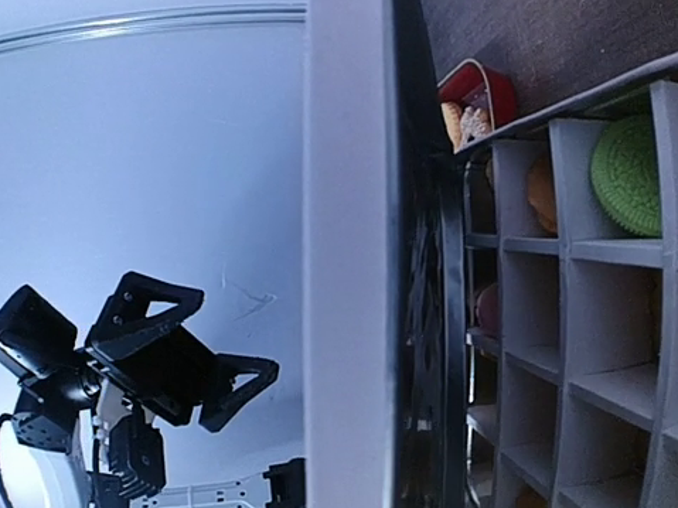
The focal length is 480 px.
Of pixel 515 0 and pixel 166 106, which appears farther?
pixel 166 106

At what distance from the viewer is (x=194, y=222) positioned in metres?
0.773

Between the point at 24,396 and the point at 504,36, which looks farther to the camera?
the point at 24,396

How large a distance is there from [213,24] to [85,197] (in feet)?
1.253

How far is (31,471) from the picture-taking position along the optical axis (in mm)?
695

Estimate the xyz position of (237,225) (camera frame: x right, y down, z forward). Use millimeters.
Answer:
(-169, -47, 784)

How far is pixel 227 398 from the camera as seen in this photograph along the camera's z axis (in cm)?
34.9

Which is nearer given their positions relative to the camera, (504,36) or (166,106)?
(504,36)

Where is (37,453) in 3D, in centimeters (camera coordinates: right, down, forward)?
(-30.1, 19.7, 38.5)

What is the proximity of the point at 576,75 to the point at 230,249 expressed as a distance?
0.658 m

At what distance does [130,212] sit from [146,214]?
0.091ft

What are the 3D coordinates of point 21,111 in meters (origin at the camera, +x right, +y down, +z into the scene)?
(-0.583, -0.267, 0.726)

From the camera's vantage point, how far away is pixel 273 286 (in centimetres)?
79.0

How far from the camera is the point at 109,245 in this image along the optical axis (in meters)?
0.747

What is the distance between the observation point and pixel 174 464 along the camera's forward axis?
0.748 m

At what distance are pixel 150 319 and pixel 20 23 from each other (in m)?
0.781

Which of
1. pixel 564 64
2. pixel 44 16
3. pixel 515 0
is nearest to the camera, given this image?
pixel 564 64

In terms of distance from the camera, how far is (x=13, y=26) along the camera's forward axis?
27.28 inches

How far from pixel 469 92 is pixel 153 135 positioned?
0.627 metres

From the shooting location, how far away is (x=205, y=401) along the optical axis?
35.9 centimetres

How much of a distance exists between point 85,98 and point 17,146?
0.155m

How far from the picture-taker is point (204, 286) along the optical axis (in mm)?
772

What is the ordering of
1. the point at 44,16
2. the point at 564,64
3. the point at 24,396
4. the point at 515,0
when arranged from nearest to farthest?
the point at 564,64, the point at 515,0, the point at 24,396, the point at 44,16
